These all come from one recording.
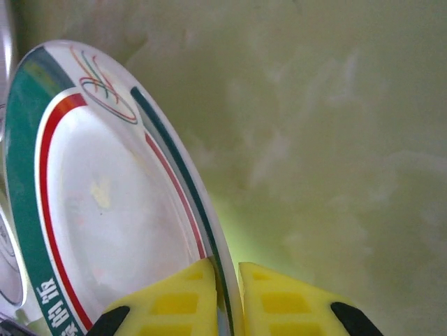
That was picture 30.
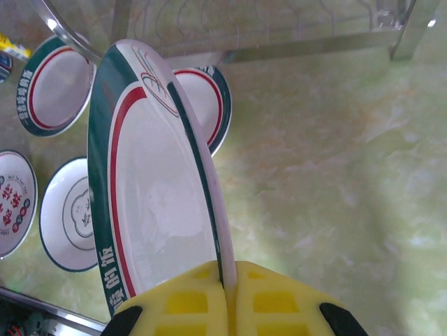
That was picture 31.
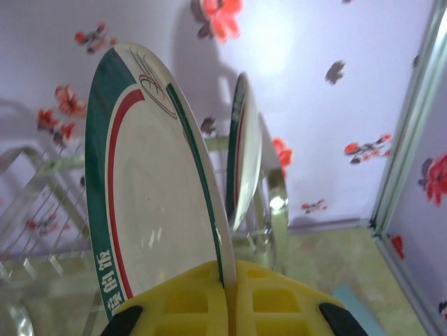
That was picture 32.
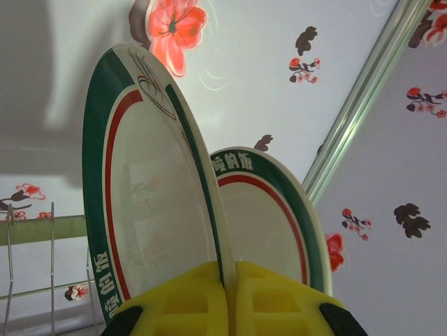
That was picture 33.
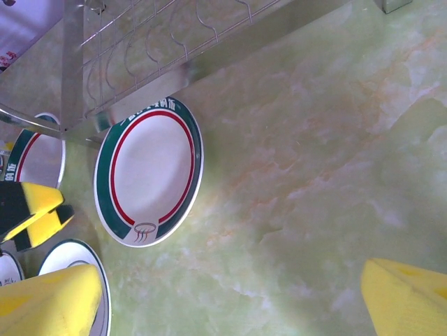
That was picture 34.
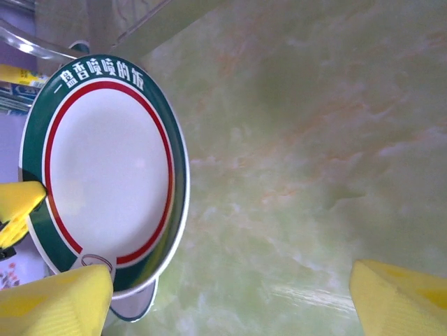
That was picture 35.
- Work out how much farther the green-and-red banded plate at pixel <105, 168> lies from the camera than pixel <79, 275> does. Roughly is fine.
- roughly 138 mm
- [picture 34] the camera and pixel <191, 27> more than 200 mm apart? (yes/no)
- yes
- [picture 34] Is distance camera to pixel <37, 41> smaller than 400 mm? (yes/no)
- no
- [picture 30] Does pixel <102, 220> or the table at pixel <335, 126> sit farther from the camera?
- pixel <102, 220>
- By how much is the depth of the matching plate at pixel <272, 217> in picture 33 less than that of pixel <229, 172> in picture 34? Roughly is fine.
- 89 mm
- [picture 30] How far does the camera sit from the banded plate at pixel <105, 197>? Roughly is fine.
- roughly 151 mm
